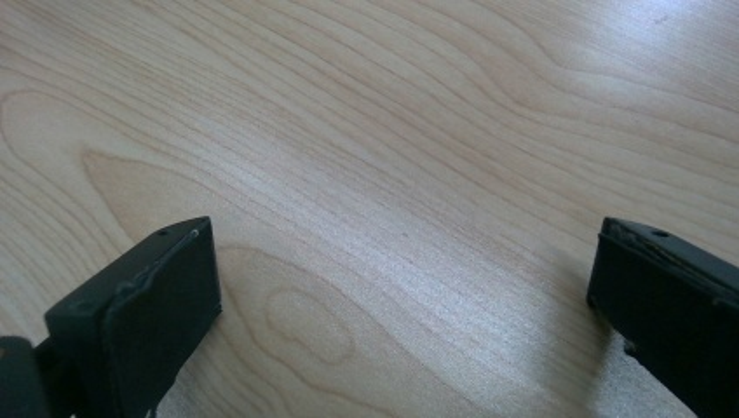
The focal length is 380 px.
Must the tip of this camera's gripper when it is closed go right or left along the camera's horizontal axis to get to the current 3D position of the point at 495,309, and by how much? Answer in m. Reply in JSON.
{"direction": "right", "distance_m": 0.023}

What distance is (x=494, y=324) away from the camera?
94mm

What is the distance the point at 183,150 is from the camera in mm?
117

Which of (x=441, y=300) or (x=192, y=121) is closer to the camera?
(x=441, y=300)

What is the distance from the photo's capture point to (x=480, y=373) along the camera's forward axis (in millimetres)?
89

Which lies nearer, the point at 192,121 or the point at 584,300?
the point at 584,300

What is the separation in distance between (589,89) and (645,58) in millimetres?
28

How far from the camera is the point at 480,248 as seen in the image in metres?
0.10

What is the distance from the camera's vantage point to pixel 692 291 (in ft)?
0.20

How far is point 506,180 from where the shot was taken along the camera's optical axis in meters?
0.11

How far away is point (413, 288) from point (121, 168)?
0.311 ft

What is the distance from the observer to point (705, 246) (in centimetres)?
10.2

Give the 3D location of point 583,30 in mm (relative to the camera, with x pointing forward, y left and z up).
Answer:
(140, -80, 67)

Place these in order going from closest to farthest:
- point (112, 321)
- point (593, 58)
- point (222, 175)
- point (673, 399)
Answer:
point (112, 321) → point (673, 399) → point (222, 175) → point (593, 58)

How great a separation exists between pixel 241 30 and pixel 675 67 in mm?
157

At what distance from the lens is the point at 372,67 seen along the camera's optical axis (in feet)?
0.43

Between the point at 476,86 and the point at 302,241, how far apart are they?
0.08 meters

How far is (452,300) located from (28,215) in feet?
0.40

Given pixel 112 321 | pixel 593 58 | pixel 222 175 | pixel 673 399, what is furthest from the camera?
pixel 593 58

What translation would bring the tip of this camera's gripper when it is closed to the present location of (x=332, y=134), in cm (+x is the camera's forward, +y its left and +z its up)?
(0.7, 2.0, 3.0)

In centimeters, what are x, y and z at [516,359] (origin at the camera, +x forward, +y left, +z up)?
(9.0, -3.5, -3.6)

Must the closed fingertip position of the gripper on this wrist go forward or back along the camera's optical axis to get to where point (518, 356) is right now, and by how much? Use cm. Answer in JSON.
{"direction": "back", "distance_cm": 2.2}

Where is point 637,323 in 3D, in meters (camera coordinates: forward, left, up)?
(0.072, -0.051, -0.022)

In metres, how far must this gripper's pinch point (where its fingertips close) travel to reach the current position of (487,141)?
0.04

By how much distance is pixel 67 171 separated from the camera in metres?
0.11

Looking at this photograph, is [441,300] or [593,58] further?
[593,58]

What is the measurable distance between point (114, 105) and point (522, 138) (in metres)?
0.13
